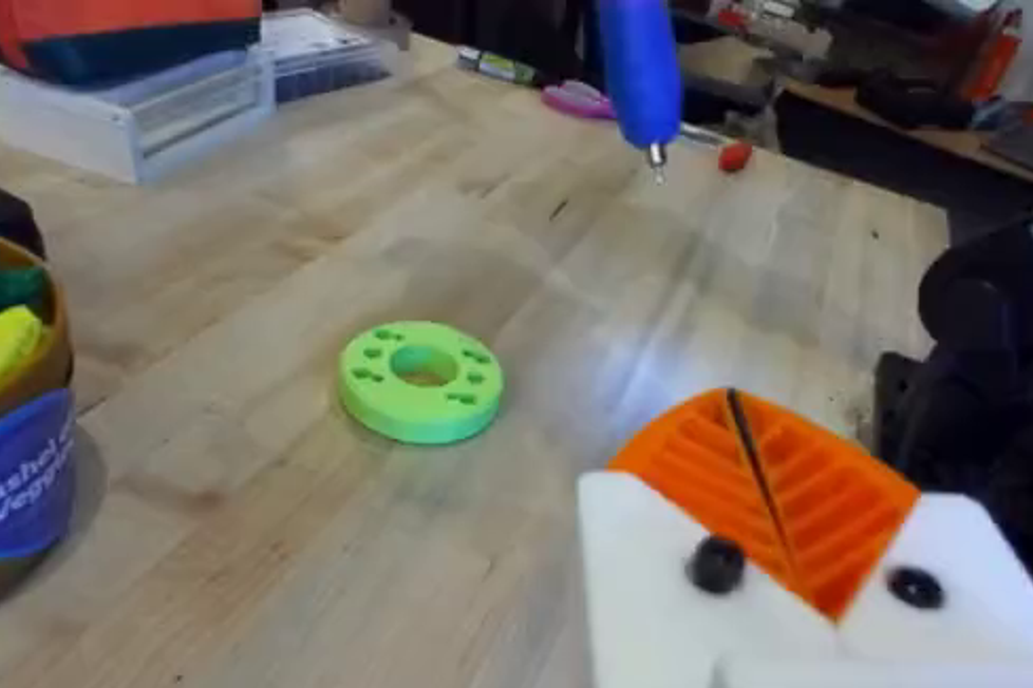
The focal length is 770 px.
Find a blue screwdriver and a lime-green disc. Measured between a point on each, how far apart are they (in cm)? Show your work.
Blue screwdriver: pixel (655, 125), depth ≈ 44.3 cm
Lime-green disc: pixel (419, 372), depth ≈ 43.6 cm
Gap in the image plane ≈ 19.6 cm
Depth gap = 44.3 - 43.6 = 0.7 cm
Straight-line distance = √(gap in the image plane² + depth gap²) = √(19.6² + 0.7²) = 19.6 cm
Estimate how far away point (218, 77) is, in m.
0.612
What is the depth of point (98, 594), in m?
0.298
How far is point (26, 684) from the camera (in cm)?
26.6
